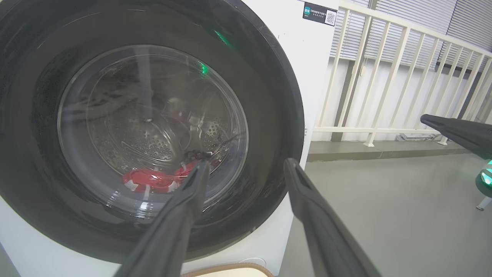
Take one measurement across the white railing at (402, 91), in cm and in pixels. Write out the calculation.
Real span: about 85.6 cm
Edges: (392, 132), (420, 26)
Apparent span = sqrt((420 - 392)^2 + (132 - 26)^2) = 110 px
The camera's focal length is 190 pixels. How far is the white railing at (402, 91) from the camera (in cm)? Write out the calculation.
Depth = focal length * real span / apparent span = 190 * 85.6 / 110 = 147.9 cm
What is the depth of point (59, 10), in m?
0.192
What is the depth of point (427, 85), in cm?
157.3
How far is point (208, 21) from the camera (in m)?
0.237
